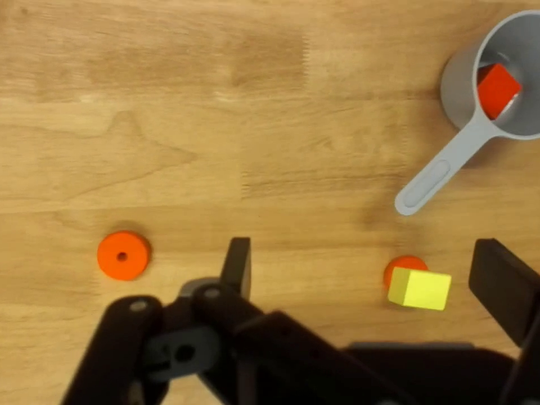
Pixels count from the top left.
Say the depth of the red block @ (498, 89). (Unit: cm) Return JSON. -> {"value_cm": 29.9}
Say the depth of the yellow block @ (423, 289). (Unit: cm) Return JSON. -> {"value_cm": 30.9}
Say the depth of the orange disc @ (404, 263). (Unit: cm) Return JSON. -> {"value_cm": 33.6}
Say the depth of the surface at (73, 158). (Unit: cm) Return JSON. -> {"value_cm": 30.4}
Say the depth of the surface at (368, 169). (Unit: cm) Return JSON. -> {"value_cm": 33.3}
Say the depth of the surface at (17, 133). (Unit: cm) Return JSON. -> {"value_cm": 29.8}
Tell me if the surface at (493, 295) is beyond 30 cm from the camera. Return JSON. -> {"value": false}
Which has the larger depth value, the surface at (350, 52) or the surface at (134, 318)? Return JSON. -> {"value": "surface at (350, 52)"}
